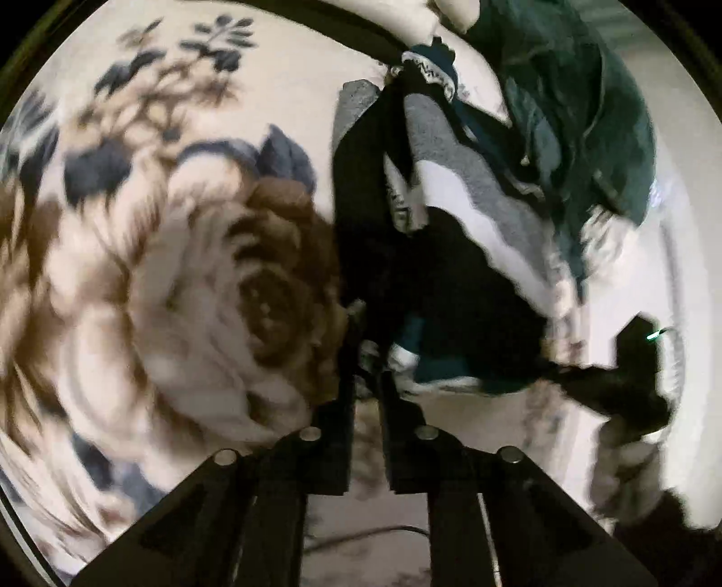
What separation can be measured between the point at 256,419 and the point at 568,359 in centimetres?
56.2

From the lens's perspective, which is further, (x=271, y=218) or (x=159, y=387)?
(x=271, y=218)

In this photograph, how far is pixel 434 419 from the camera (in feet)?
0.64

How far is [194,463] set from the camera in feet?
0.33

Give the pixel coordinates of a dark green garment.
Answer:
(582,104)

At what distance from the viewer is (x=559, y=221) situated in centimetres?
40.6

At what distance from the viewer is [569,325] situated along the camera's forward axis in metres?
0.43

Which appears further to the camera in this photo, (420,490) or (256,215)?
(256,215)

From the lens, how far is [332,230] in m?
0.16

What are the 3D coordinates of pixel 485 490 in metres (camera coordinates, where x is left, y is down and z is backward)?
(-0.037, 0.054, -0.060)

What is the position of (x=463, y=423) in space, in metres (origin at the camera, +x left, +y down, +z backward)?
(-0.094, 0.105, -0.216)

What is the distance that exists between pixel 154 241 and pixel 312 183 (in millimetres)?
101

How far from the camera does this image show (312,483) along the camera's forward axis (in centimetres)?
6.2

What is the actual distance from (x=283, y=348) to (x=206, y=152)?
0.390 ft

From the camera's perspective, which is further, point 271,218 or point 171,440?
point 271,218

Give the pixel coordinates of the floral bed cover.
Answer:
(181,271)

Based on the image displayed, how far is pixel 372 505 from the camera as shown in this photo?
0.16 m

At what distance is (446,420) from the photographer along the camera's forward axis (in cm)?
20.3

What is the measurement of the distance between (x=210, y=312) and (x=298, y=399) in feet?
0.21
